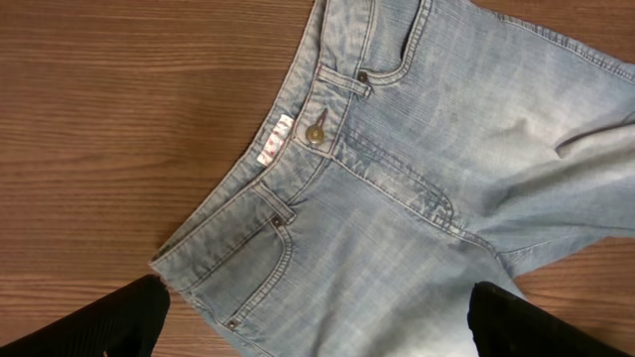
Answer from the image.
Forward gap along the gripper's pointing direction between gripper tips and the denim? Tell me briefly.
I'd say 8.9in.
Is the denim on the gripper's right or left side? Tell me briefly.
Right, that's it.
